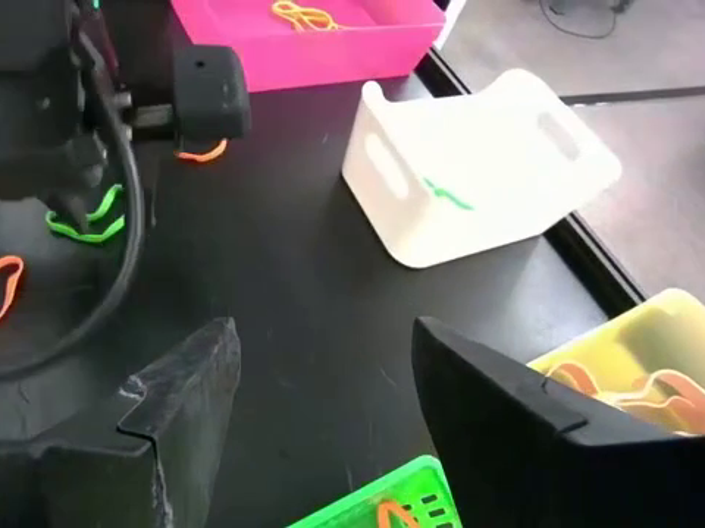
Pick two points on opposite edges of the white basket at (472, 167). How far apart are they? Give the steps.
Physical span ≈ 21.1 cm
Edges: (351, 188), (581, 121)
Span in the image = √((581 - 351)² + (188 - 121)²) = 240 px
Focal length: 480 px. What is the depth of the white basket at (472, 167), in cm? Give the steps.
Depth = focal length · physical span / span in the image = 480 · 21.1 / 240 = 42.2 cm
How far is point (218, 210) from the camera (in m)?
0.37
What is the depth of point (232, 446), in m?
0.28
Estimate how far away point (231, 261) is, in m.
0.35
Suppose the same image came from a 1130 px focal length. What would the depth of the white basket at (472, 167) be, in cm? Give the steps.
Depth = focal length · physical span / span in the image = 1130 · 21.1 / 240 = 99.3 cm
